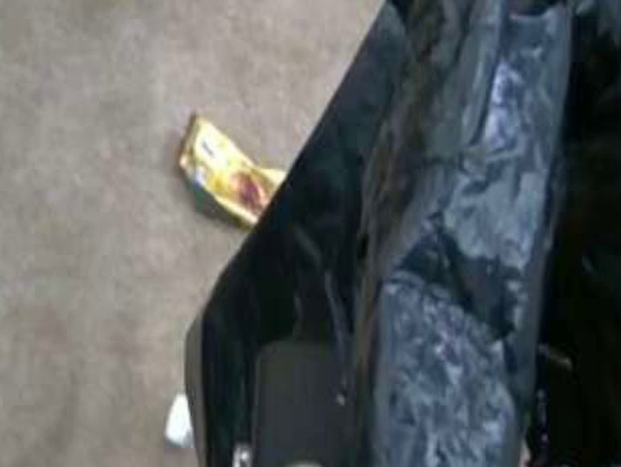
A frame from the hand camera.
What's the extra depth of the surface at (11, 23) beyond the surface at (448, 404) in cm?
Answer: My estimate is 64.3 cm.
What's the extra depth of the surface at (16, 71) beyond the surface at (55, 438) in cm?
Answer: My estimate is 15.5 cm.
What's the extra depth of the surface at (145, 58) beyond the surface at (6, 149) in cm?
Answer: My estimate is 12.3 cm.
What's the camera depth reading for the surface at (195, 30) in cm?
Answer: It's about 83.0 cm away.
